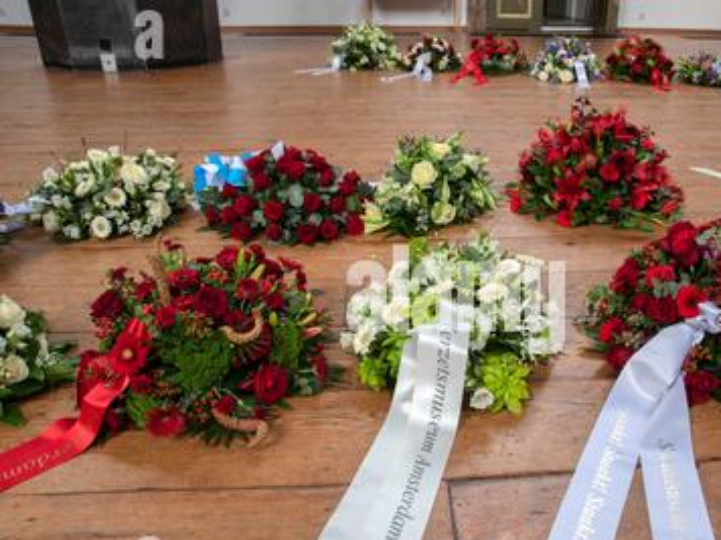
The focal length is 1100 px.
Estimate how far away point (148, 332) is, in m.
2.169
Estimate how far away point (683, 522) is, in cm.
195.9
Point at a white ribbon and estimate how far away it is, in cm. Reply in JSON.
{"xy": [665, 478], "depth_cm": 205.4}
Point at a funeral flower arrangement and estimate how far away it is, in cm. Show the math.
Position in the image: (207, 344)
Edges: (79, 367), (325, 322)
Size in pixels = sqrt((325 - 79)^2 + (367 - 322)^2) = 250 px
Physical size: about 49.7 cm
Depth = focal length * physical size / size in pixels = 1100 * 49.7 / 250 = 218.7 cm
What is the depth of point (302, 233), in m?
3.057
